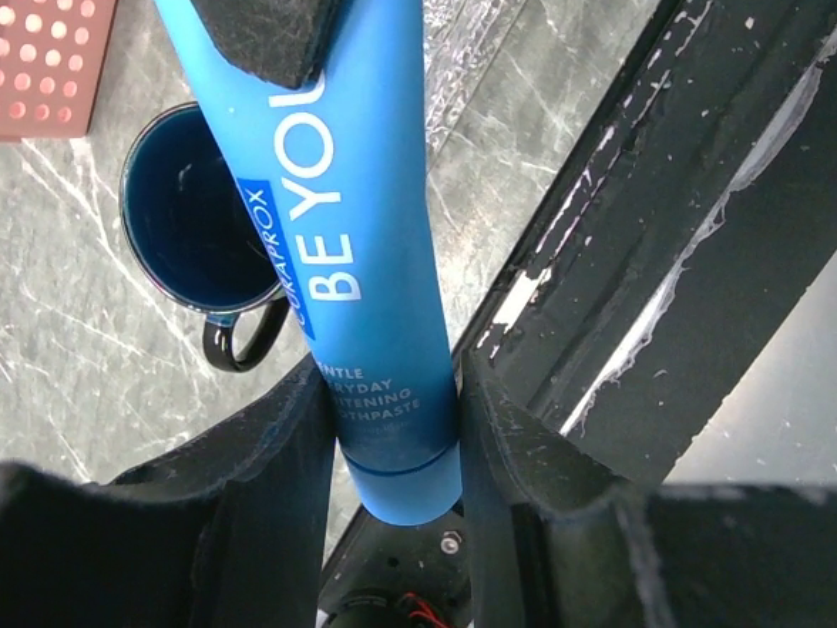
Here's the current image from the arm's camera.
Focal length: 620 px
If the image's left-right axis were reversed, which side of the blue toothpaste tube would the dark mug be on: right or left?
right
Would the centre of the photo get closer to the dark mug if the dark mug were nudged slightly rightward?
yes
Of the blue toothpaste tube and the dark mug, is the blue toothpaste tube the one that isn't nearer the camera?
no
